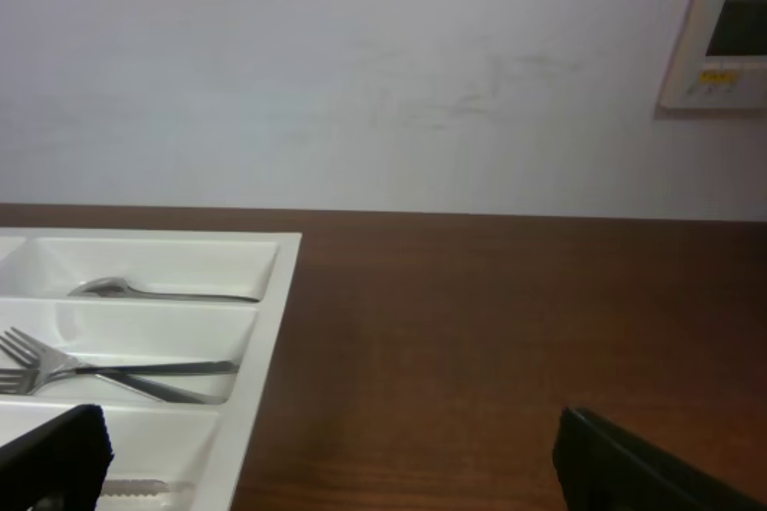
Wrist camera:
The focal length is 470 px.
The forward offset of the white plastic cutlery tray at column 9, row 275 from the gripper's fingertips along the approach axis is 30.0 centimetres.
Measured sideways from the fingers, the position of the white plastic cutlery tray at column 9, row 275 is 28.9 centimetres to the left.
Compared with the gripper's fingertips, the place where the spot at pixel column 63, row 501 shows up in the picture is lower.
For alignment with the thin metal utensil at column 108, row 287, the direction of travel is left.
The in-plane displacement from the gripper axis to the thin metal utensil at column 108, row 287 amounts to 20.9 centimetres to the left and 13.8 centimetres down.
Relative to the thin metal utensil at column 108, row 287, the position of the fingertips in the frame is lower.
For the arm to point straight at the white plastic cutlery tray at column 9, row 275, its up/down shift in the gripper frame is 11.7 centimetres down.
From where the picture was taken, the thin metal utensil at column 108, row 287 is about 44.1 centimetres away.
